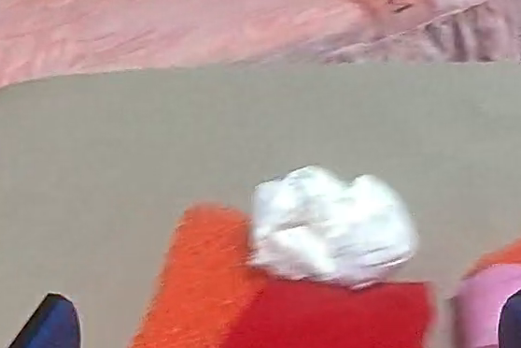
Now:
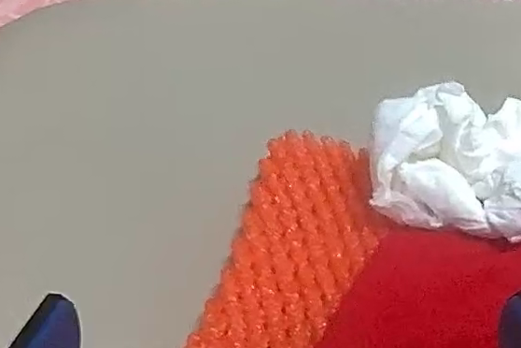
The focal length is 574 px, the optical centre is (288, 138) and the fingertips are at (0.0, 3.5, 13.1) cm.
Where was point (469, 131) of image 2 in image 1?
[322, 206]
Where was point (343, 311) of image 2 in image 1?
[228, 341]
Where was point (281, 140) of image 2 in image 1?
[192, 212]
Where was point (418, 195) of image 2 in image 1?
[285, 255]
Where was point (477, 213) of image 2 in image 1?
[326, 269]
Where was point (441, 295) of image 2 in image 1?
[298, 329]
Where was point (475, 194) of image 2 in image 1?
[327, 253]
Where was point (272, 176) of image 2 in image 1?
[184, 241]
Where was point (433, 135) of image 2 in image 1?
[296, 209]
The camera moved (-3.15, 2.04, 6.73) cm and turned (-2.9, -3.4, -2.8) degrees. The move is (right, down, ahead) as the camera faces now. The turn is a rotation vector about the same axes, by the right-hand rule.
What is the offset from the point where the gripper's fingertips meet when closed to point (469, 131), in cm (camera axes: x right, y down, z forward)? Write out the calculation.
In image 1: (322, 206)
Lens distortion: small
Corrected for the turn = (322, 206) rotated by (2.9, 3.4, 2.8) degrees = (353, 179)
Shift in x = 353 - 469 = -116 px
Pixels from centre = 353 - 288 = 65 px
Depth = (focal length × move right - pixels from centre × move ahead) / shift = (574 × (-3.15) - 65 × 6.73) / (-116) = (-1808.1 - 437.45) / (-116) = -2245.55 / (-116) = 19.4 cm
Right of the camera ≈ 6.3 cm
Down from the camera ≈ -0.2 cm
Offset = (right, down, depth) - fingertips = (6.3, -0.2, 19.4) - (0.0, 3.5, 13.1) = (6.3, -3.7, 6.3) cm
Would closing now pinch that exact spot? no
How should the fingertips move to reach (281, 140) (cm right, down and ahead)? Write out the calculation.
In image 1: (192, 212)
Lens distortion: small
Corrected for the turn = (192, 212) rotated by (2.9, 3.4, 2.8) degrees = (224, 178)
Shift in x = 224 - 281 = -57 px
Pixels from centre = 224 - 288 = -64 px
Depth = (focal length × move right - pixels from centre × move ahead) / shift = (574 × (-3.15) - (-64) × 6.73) / (-57) = (-1808.1 - (-430.72)) / (-57) = -1377.38 / (-57) = 24.2 cm
Right of the camera = (x - centre x) × depth / focal length = (281 - 288) × 24.2 / 574 = -0.3 cm
Down from the camera = (y - centre y) × depth / focal length = (140 - 138) × 24.2 / 574 = 0.1 cm
Offset = (right, down, depth) - fingertips = (-0.3, 0.1, 24.2) - (0.0, 3.5, 13.1) = (-0.3, -3.4, 11.1) cm
Would closing now pinch that exact spot? no
